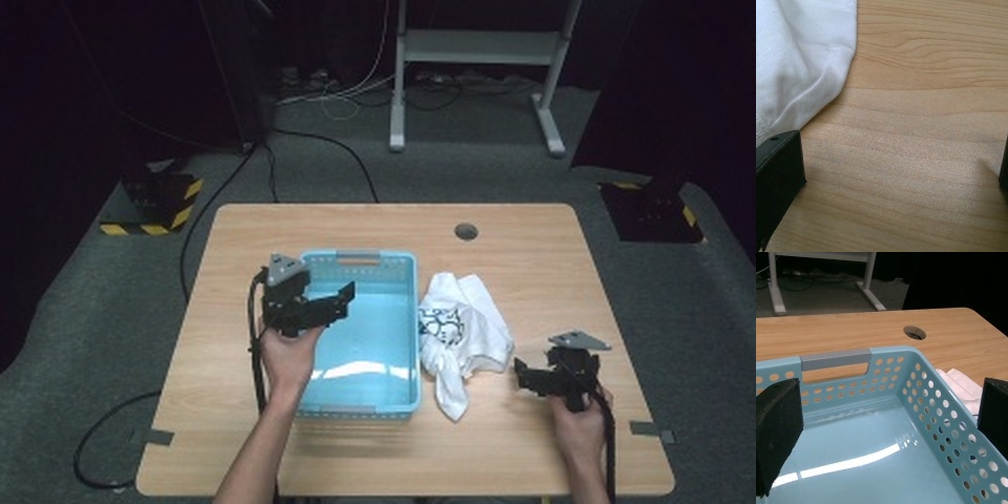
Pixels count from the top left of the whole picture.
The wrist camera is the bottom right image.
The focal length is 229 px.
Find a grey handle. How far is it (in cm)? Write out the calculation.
Position in the image: (836, 360)
Opposite edges: (802, 363), (871, 355)
Span in pixels = √((871 - 802)² + (363 - 355)²) = 69 px
Physical span ≈ 7.9 cm
Distance = focal length × physical span / span in pixels = 229 × 7.9 / 69 = 26.2 cm
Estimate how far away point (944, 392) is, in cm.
25.2
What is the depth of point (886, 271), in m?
2.205
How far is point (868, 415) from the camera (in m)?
0.303
